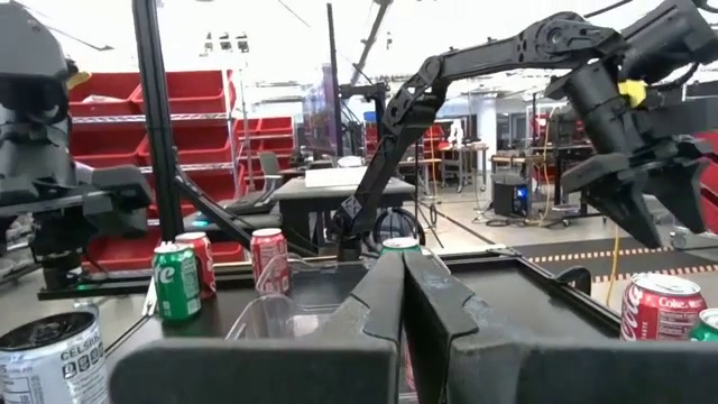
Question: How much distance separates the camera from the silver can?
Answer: The depth is 244 mm.

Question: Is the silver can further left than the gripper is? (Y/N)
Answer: Y

